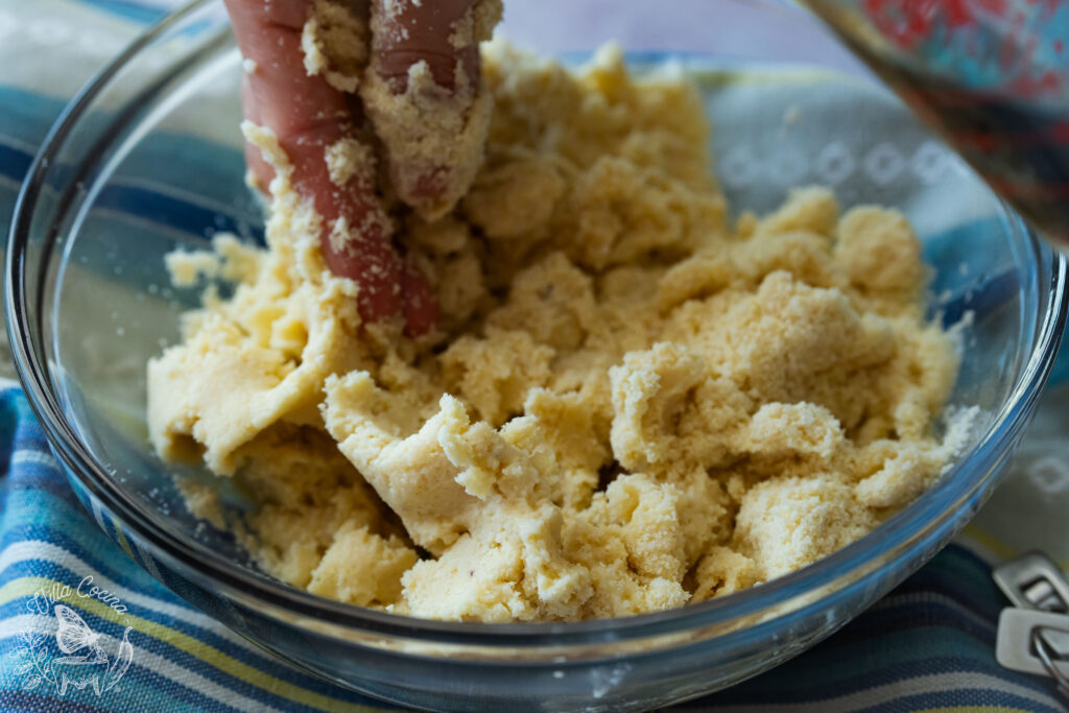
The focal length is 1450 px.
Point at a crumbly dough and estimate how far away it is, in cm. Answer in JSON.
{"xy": [566, 377], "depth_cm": 31.0}
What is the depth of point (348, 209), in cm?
30.5
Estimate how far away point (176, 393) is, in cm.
30.7
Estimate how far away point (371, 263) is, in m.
0.308
